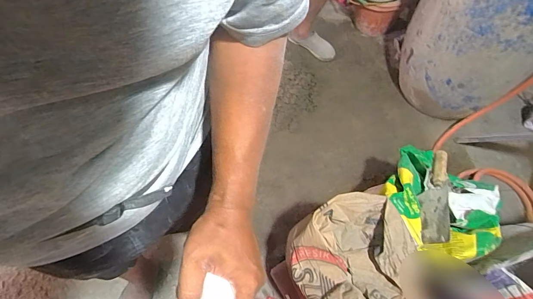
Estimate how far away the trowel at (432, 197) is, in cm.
88.1
